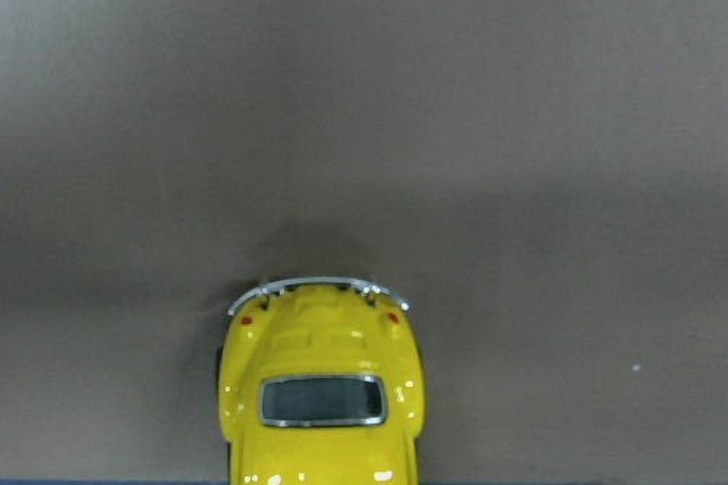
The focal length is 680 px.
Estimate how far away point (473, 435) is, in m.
0.173
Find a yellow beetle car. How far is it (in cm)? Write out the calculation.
Pixel: (320, 374)
Edges: (231, 463), (415, 462)
Size in the image = √((415 - 231)² + (463 - 462)²) = 184 px
Actual size ≈ 3.9 cm
Distance = focal length · actual size / size in the image = 680 · 3.9 / 184 = 14.4 cm
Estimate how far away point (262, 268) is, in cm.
16.4
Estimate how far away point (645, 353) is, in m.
0.163
